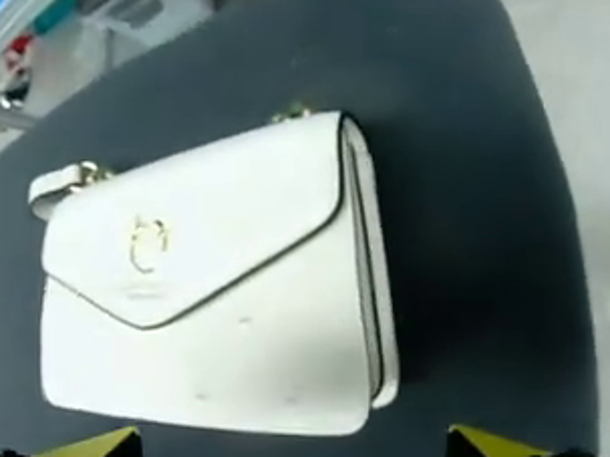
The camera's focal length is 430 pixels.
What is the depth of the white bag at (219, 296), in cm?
19.0
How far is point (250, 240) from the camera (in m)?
0.170
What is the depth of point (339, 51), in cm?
22.6
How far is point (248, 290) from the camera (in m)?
0.170
